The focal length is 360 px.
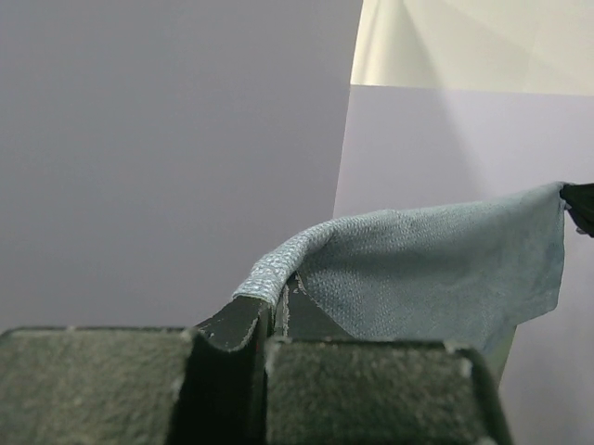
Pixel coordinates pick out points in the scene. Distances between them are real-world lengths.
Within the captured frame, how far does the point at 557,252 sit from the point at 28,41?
2.326ft

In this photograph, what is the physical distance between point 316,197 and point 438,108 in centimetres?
37.9

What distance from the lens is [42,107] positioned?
1.574ft

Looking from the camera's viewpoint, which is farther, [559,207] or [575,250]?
[575,250]

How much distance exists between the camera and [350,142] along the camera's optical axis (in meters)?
1.047

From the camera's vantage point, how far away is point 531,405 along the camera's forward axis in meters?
0.844

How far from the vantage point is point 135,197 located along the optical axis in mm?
616

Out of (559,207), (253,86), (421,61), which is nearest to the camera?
(559,207)

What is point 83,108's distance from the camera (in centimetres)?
51.7

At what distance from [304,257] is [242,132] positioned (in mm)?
644

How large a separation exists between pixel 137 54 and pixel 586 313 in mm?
985

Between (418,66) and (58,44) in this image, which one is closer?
(58,44)

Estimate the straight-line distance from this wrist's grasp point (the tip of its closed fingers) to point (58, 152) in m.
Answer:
0.502

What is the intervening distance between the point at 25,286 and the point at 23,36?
0.338m

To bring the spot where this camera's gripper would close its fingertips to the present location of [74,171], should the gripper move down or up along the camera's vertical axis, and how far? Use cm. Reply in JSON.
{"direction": "up", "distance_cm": 9.7}

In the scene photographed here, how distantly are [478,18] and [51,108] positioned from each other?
883mm

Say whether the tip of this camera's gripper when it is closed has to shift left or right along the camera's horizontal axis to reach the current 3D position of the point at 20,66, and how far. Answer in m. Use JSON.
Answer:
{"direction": "left", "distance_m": 0.340}

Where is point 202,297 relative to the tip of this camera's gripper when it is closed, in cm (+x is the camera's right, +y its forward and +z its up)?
(-19.7, 64.4, -14.0)

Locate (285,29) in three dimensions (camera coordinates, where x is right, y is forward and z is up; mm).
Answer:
(-21, 756, 411)

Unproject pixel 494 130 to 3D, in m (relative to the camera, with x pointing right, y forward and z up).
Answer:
(0.448, 0.813, 0.214)

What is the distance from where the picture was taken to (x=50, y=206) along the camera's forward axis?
1.710 feet

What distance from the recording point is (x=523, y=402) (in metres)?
0.854

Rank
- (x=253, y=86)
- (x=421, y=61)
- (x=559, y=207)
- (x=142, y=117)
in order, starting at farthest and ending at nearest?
(x=421, y=61)
(x=253, y=86)
(x=142, y=117)
(x=559, y=207)

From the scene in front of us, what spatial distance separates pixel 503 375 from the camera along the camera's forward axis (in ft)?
2.866

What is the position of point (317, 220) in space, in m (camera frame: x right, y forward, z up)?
(0.063, 1.039, 0.013)

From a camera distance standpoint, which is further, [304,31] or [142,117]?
[304,31]

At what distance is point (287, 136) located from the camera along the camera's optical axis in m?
0.852
